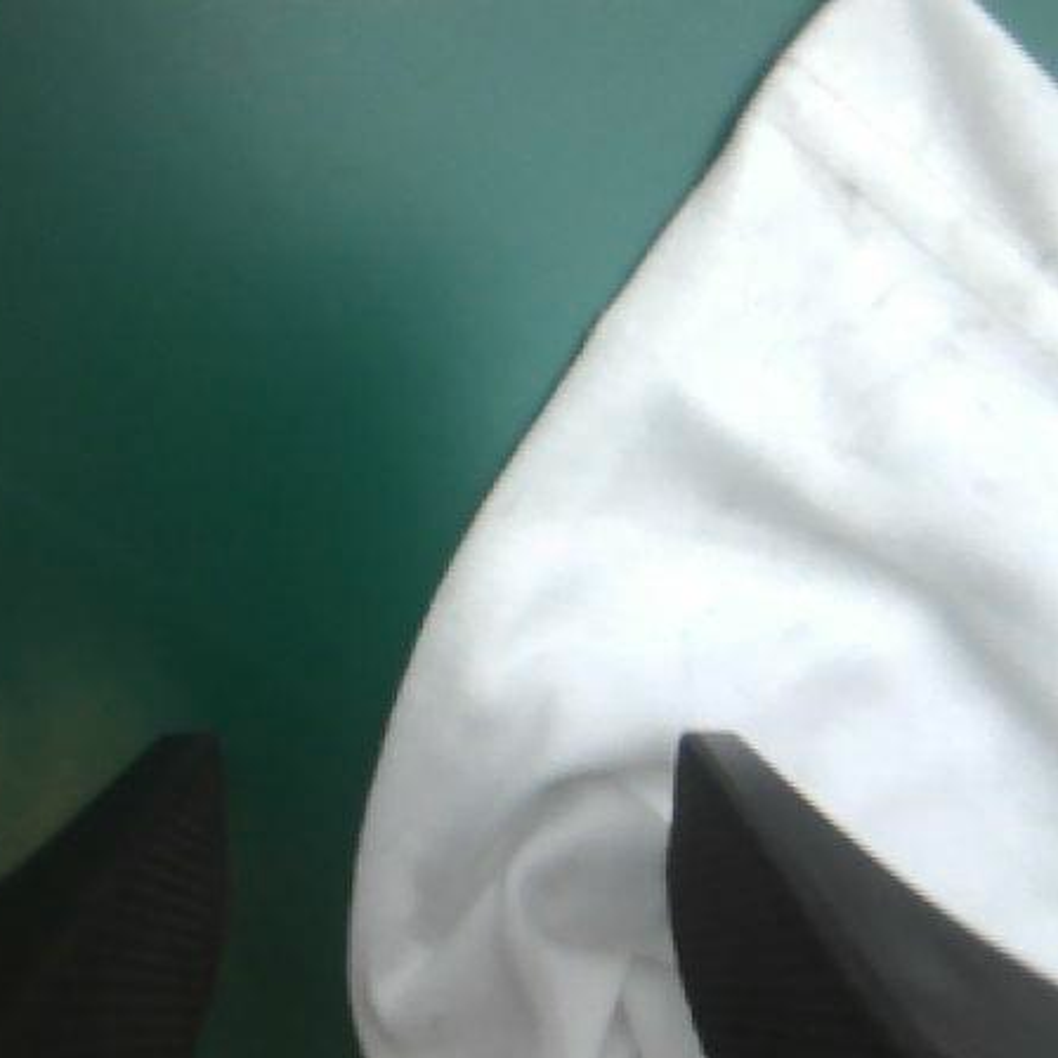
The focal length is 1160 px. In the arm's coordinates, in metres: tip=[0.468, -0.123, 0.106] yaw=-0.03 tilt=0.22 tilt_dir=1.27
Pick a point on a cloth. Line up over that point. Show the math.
Cloth: pixel (858, 506)
Where the gripper would land: (448, 744)
Offset right in the picture ≈ 0.050 m
Offset up in the picture ≈ 0.028 m
Picture right, in the arm's axes = (cos(yaw), sin(yaw)) = (cos(-0.03), sin(-0.03)) = (1.000, -0.030)
Picture up, in the arm's axes = (-sin(yaw), cos(yaw)) = (0.030, 1.000)
Move = offset right * picture right + offset up * picture up = 0.050 * (1.000, -0.030) + 0.028 * (0.030, 1.000) = (0.051, 0.026) m
New position = tip + move = (0.468, -0.123) + (0.051, 0.026) = (0.519, -0.097) m
Distance to move = sqrt(0.051^2 + 0.026^2) = 0.057 m
Already lined up (within 0.02 m)? 0.057 >= 0.02, so no
